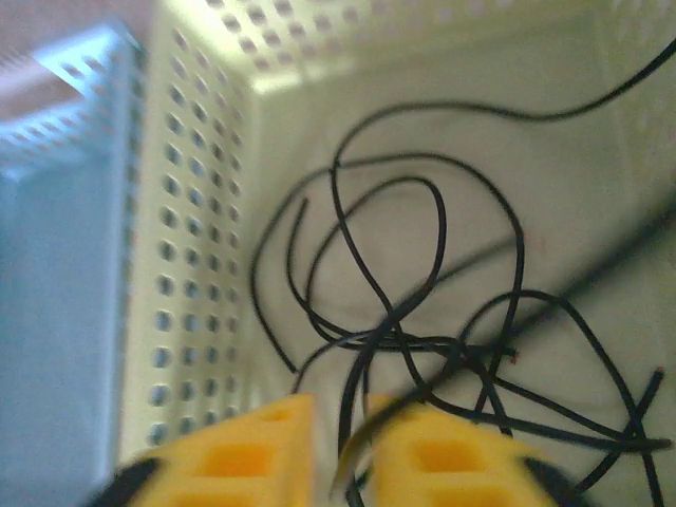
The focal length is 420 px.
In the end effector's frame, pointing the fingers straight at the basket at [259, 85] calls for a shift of 4.8 cm to the left and 5.8 cm up.
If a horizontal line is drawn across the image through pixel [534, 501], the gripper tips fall above it.
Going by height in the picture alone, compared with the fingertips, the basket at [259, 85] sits higher.
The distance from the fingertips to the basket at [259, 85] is 21.8 cm.
